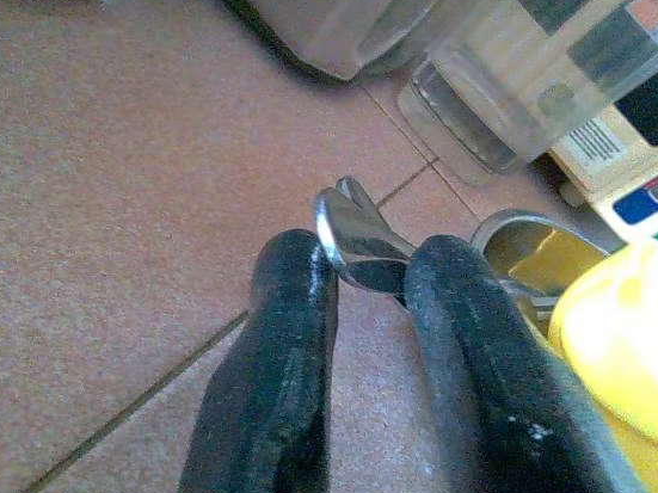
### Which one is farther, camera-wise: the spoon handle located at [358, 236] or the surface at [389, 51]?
the surface at [389, 51]

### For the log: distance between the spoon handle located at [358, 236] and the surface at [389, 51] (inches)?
6 inches

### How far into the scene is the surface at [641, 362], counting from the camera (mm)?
126 millimeters

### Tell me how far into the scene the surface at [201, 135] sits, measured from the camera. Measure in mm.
163 millimeters

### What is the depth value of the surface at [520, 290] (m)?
0.17 meters

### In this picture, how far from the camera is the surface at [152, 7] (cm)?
18 centimeters

